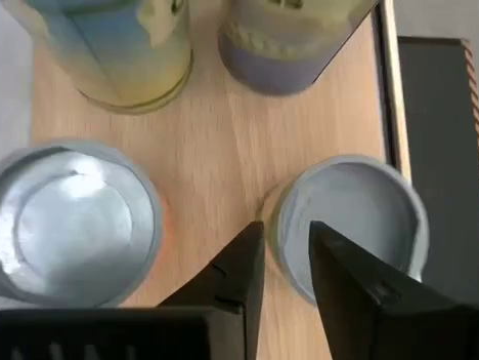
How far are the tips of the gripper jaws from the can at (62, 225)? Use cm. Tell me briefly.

8.7 cm, roughly.

